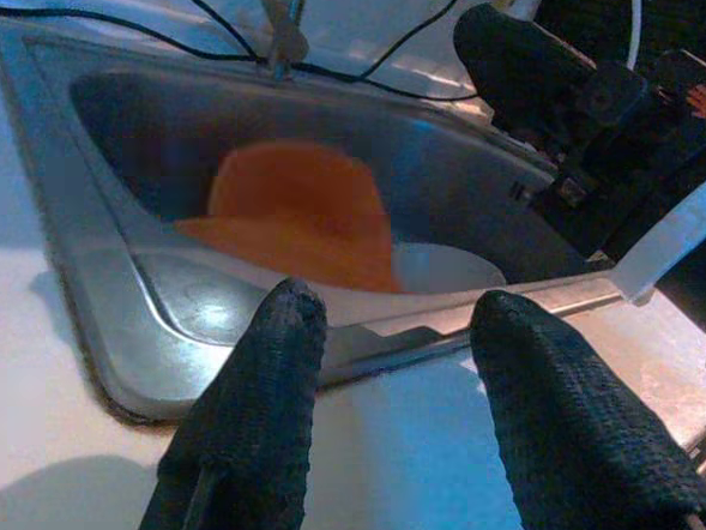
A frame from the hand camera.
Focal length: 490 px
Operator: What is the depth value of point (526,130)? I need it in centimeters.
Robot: around 17 cm
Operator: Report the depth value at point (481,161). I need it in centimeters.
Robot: around 62 cm
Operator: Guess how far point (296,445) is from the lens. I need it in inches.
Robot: around 3 in
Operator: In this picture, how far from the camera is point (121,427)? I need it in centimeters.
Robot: around 11 cm
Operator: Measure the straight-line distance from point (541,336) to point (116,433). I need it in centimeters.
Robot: around 10 cm
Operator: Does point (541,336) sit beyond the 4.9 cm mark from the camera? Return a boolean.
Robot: true
